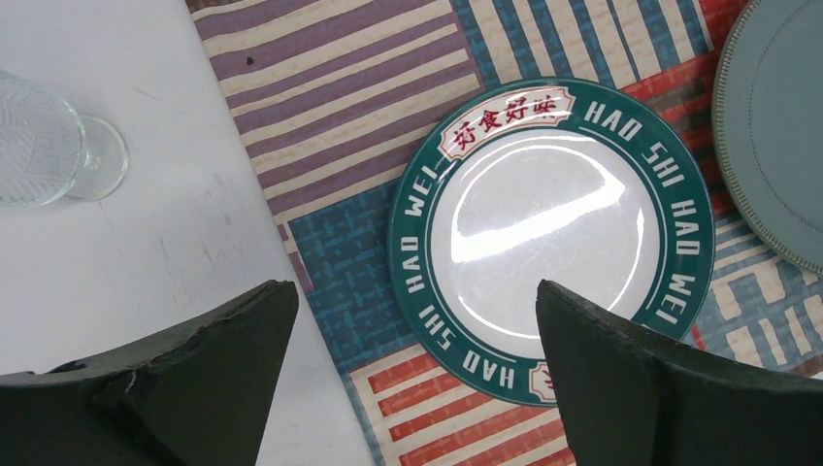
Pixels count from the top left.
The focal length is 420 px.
**do the fingertips undershoot the teal plate @ 767,87 when the gripper goes 8 centimetres forward? Reply YES or NO.**
YES

**Which horizontal direction in the frame leads the lettered plate @ 552,191 to the placemat @ 344,73?**
Left

**Would the gripper be moving away from the teal plate @ 767,87 if it shifted to the right? Reply YES or NO.**
NO

**If the teal plate @ 767,87 is your reference, is the lettered plate @ 552,191 up or down in this image?**
Down

